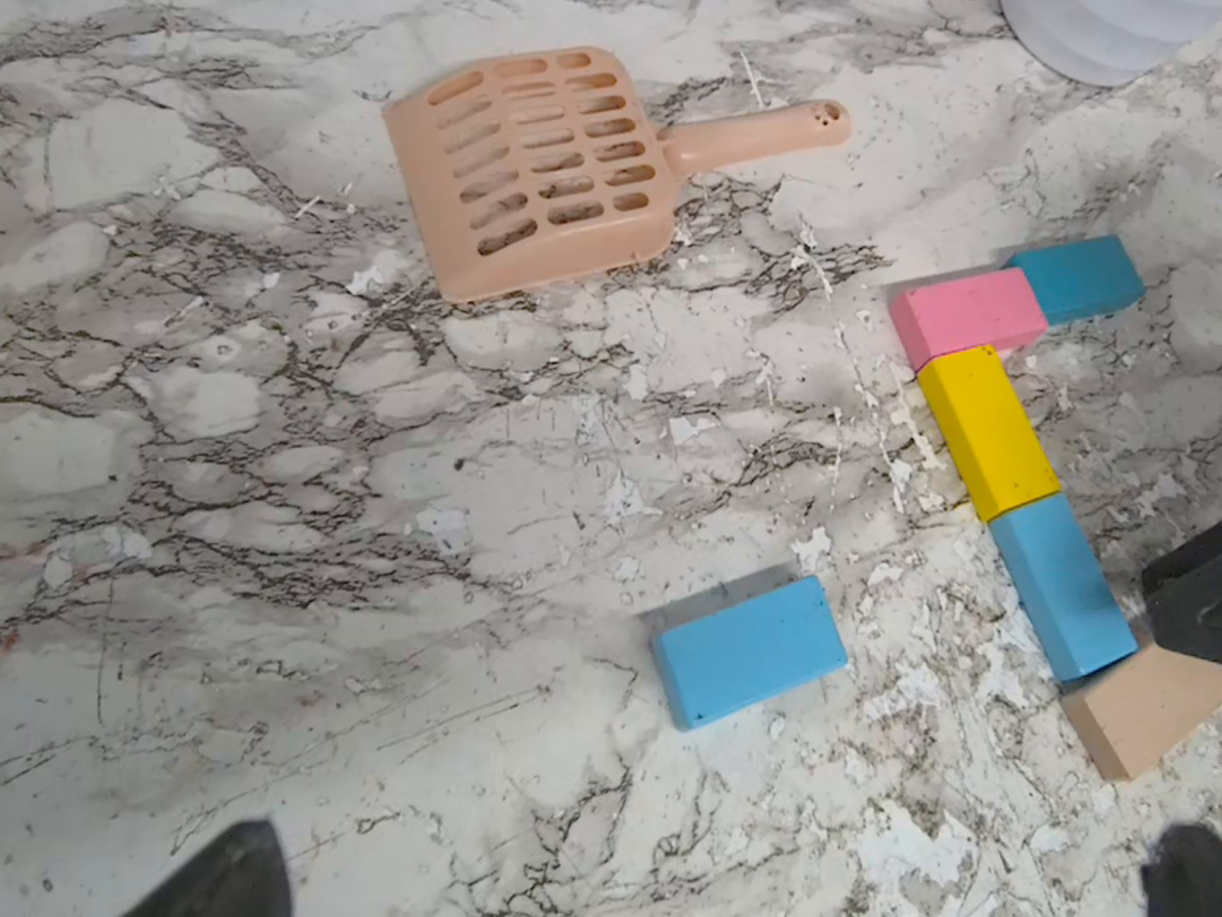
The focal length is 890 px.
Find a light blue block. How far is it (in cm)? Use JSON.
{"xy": [738, 656], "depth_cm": 28.0}
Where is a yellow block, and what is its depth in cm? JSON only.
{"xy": [1001, 459], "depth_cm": 33.3}
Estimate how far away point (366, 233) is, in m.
0.322
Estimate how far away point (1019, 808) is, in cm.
29.7
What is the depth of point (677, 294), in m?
0.346
